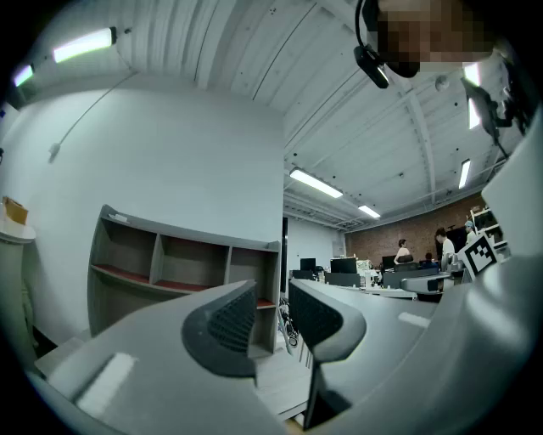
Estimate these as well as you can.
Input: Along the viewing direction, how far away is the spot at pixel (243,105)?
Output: 107.2 centimetres
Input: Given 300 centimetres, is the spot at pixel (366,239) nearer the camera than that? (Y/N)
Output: N
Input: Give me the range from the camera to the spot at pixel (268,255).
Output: 70.9 centimetres
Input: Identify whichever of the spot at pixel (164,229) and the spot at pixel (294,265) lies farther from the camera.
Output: The spot at pixel (294,265)
